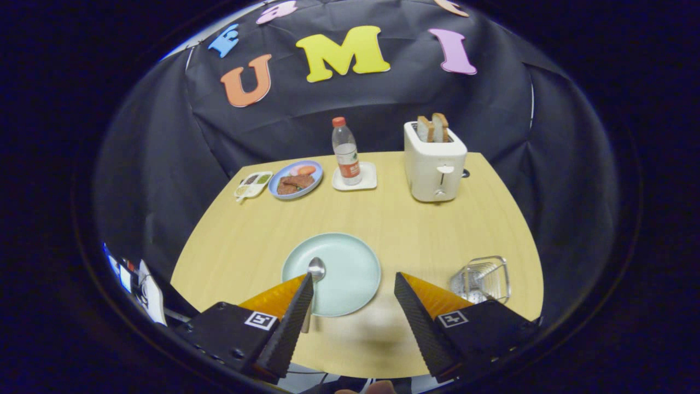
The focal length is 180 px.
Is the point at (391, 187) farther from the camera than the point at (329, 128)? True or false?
False.
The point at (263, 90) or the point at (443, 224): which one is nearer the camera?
The point at (443, 224).
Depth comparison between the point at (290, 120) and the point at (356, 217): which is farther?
The point at (290, 120).
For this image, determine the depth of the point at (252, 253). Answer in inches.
15.2 in.
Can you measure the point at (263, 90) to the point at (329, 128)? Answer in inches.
16.0 in.
